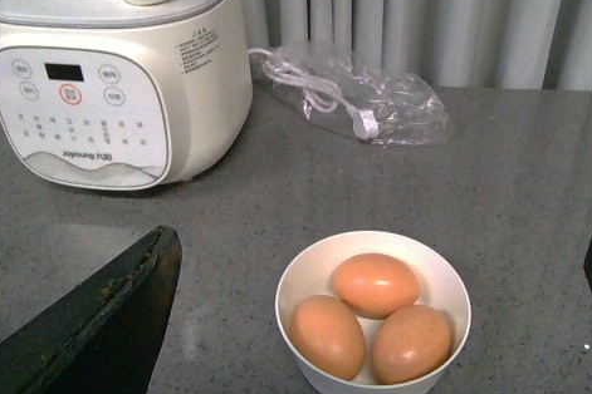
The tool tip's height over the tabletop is 22 centimetres.
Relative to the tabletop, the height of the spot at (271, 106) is 0 centimetres.
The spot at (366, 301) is 4 centimetres above the tabletop.
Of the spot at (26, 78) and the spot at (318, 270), the spot at (26, 78) is higher.
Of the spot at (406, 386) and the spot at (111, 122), the spot at (406, 386) is lower.
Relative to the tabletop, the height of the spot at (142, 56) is 15 centimetres.
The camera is 29 centimetres above the tabletop.
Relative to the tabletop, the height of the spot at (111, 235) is 0 centimetres.
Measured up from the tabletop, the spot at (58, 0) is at 18 centimetres.
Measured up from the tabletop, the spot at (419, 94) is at 4 centimetres.
